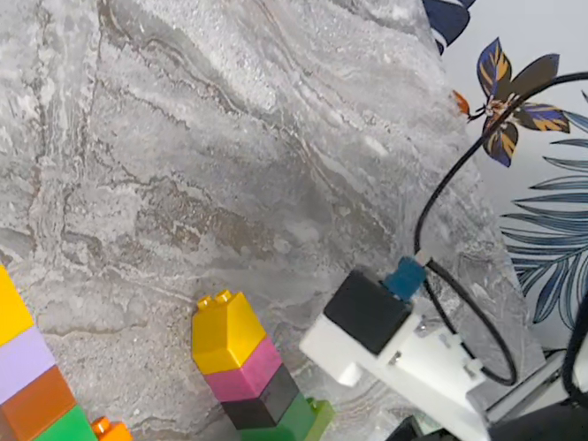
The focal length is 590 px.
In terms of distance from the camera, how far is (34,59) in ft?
1.024

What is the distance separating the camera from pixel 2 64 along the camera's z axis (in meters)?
0.295

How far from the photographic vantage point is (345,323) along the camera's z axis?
285 millimetres

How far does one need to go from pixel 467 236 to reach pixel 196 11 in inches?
14.43

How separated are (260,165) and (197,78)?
0.073 m

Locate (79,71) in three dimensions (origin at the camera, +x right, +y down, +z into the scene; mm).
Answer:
(-127, -83, 335)

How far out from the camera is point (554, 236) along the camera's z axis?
30.59 inches

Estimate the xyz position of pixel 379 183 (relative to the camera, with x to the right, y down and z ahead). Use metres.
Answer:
(0.067, -0.030, 0.561)

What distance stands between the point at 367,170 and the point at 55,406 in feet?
1.212

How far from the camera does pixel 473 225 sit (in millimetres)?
680

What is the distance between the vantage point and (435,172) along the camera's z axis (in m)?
0.648

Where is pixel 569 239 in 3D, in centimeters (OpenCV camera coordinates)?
(29.5, 2.3, 77.0)

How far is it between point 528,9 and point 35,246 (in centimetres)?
67.2

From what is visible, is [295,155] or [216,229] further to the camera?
[295,155]

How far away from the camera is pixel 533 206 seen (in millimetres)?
786

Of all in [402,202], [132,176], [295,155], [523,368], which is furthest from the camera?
[523,368]

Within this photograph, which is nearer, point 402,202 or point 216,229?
point 216,229

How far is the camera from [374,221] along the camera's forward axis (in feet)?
1.756

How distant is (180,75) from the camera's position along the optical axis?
0.401 meters

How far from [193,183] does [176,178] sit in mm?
14

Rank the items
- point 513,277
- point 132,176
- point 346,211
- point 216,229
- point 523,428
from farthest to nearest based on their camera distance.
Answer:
1. point 513,277
2. point 346,211
3. point 216,229
4. point 132,176
5. point 523,428

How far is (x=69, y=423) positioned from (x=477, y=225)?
20.82 inches

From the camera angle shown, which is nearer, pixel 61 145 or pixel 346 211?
pixel 61 145
